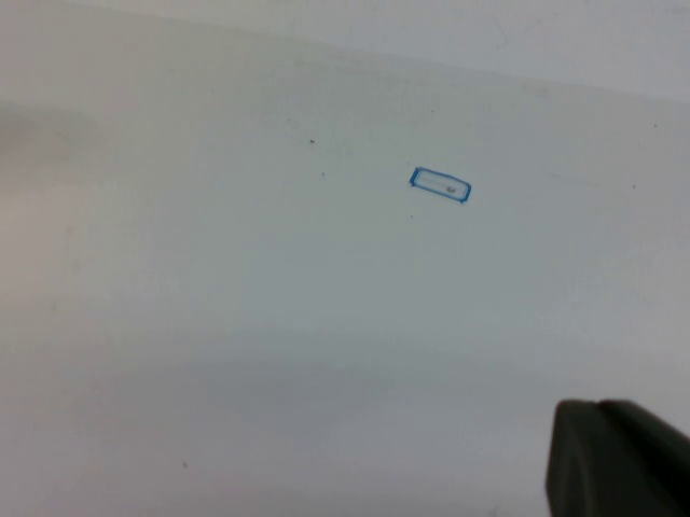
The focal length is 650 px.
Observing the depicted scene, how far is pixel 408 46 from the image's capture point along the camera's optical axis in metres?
0.534

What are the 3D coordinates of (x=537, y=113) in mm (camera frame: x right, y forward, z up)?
(156, 509, 119)

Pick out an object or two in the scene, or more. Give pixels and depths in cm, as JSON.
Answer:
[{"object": "small blue rectangle", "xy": [439, 185], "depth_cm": 41.4}]

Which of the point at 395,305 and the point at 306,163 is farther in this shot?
the point at 306,163

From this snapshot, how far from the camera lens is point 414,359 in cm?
30.9

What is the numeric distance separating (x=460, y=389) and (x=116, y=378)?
0.152m

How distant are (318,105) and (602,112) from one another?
0.788 feet

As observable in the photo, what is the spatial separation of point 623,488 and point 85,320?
0.253 m

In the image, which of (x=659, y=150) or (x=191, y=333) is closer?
(x=191, y=333)

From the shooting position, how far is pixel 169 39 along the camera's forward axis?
481mm

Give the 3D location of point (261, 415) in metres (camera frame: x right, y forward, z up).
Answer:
(-0.031, 0.272, -0.063)

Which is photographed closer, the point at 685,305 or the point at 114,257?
the point at 114,257

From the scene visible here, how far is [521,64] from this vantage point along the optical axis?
0.547m

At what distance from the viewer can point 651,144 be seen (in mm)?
509

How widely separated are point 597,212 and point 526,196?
0.048 meters

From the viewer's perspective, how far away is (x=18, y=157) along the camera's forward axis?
35.8cm

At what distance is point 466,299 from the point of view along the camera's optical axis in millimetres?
344

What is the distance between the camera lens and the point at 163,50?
0.469 m
